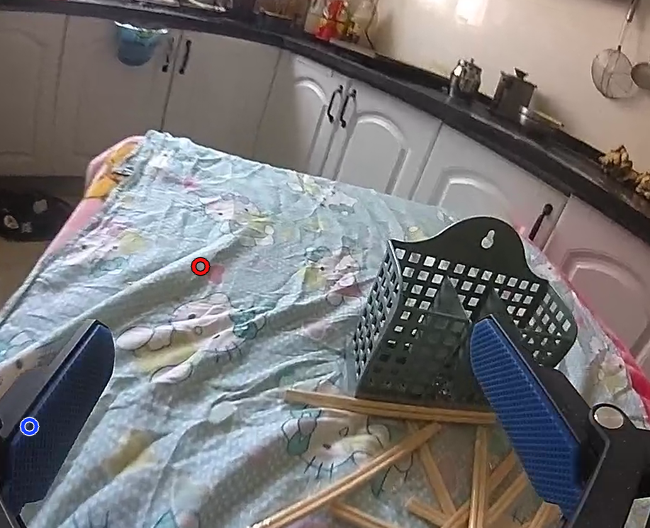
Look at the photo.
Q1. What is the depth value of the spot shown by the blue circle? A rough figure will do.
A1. 62 mm

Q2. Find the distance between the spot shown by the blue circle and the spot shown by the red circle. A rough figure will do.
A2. 382 mm

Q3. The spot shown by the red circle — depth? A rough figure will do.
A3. 435 mm

